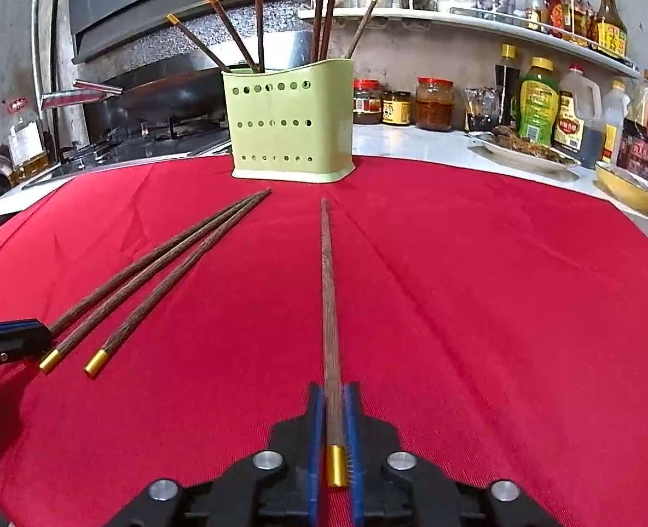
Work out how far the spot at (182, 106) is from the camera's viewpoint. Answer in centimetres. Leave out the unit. 62.3
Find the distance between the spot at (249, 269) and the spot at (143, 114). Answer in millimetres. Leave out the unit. 642
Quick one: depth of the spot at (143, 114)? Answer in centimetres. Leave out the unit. 62.6
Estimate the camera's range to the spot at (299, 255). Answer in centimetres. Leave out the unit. 23.0
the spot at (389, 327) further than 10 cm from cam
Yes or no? Yes.
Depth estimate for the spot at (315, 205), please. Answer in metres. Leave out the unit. 0.304
